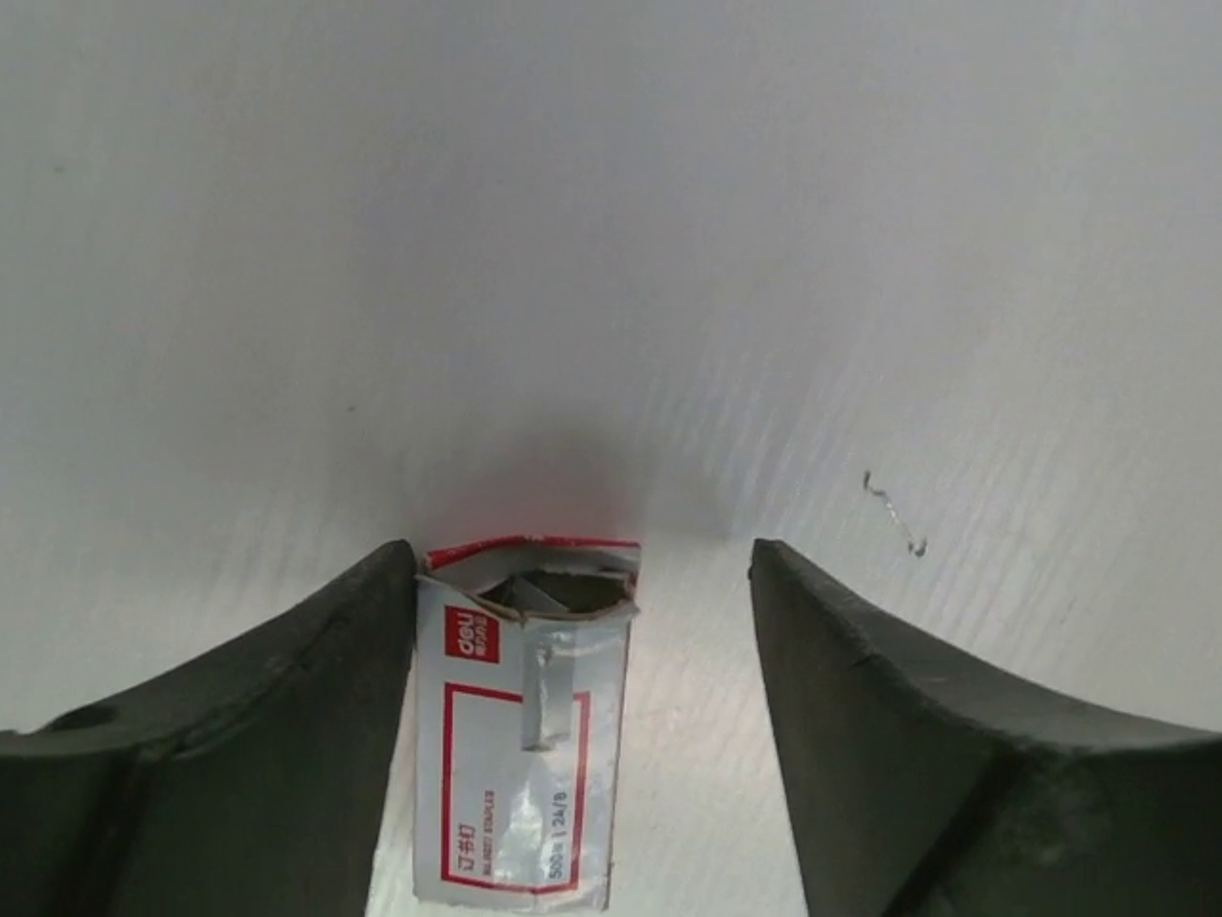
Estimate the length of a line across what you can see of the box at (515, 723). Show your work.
True size ≈ 3.8 cm
Edge pixels: (419, 720), (620, 728)
Apparent size = √((620 − 419)² + (728 − 720)²) = 201 px
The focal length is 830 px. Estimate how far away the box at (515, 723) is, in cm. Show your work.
Depth = focal length × true size ÷ apparent size = 830 × 3.8 ÷ 201 = 15.7 cm
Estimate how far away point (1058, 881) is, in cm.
5.7
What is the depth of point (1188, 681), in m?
0.18
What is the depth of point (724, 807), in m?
0.17
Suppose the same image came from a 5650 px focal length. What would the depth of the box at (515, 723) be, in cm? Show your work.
Depth = focal length × true size ÷ apparent size = 5650 × 3.8 ÷ 201 = 106.8 cm
